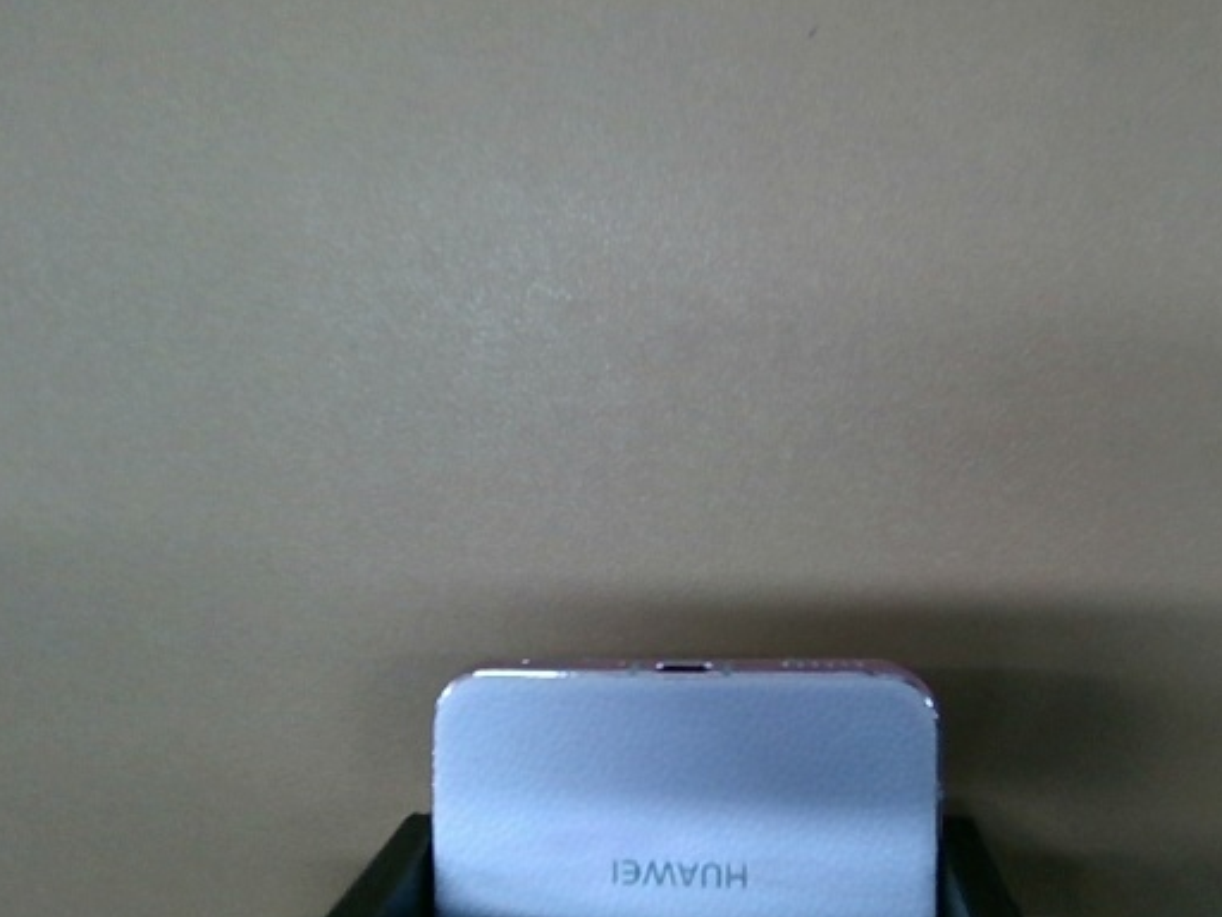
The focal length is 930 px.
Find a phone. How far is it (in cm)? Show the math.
Position in the image: (683, 851)
Opposite edges: (435, 859), (936, 859)
Apparent span = 936 - 435 = 501 px
Actual span ≈ 7.1 cm
Depth = focal length · actual span / apparent span = 930 · 7.1 / 501 = 13.2 cm
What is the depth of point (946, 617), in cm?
16.7
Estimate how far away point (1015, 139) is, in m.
0.17
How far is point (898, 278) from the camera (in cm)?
16.6
